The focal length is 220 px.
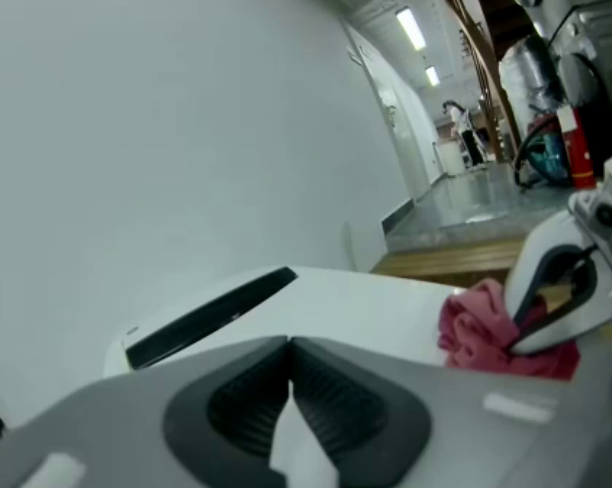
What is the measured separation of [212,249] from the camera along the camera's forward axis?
0.523m

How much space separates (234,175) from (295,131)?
15.26 inches

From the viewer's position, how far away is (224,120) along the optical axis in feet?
1.909

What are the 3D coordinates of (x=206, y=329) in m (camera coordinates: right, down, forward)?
(-0.133, 0.119, 0.272)

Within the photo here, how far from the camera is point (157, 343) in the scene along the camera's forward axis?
9.14 inches

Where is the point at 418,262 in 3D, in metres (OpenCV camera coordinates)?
(0.562, 0.099, 1.048)

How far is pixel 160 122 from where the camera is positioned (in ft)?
1.439

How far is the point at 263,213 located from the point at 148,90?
1.596 ft

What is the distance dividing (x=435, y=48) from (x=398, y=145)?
3359 millimetres

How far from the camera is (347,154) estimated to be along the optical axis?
111.3 cm

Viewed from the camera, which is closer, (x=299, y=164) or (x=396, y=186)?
(x=299, y=164)

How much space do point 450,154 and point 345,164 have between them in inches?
163.15

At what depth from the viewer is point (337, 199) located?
96.9cm

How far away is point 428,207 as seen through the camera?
1689 millimetres

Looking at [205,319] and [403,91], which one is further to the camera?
[403,91]

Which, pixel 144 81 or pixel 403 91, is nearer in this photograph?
pixel 144 81

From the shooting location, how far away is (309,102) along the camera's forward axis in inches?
37.01

